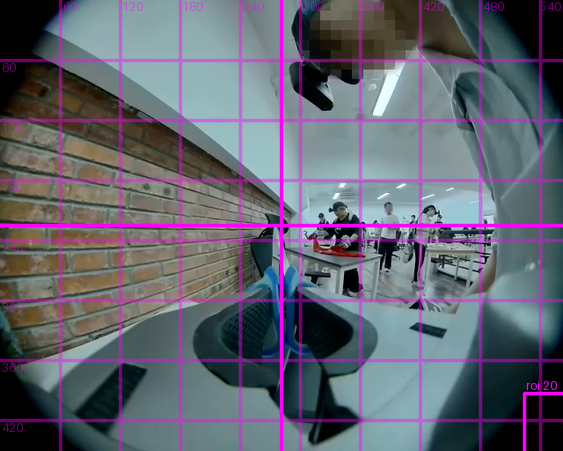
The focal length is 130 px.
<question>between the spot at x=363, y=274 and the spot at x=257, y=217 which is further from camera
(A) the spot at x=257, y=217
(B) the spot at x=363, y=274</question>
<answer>(B)</answer>
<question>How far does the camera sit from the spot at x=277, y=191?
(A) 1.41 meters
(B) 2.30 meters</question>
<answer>(A)</answer>
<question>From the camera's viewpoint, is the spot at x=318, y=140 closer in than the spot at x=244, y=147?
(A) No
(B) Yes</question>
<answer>(A)</answer>
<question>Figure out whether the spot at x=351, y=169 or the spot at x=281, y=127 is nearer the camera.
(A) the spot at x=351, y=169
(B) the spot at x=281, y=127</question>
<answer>(B)</answer>
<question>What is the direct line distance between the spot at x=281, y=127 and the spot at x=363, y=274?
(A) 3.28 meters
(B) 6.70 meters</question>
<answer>(A)</answer>
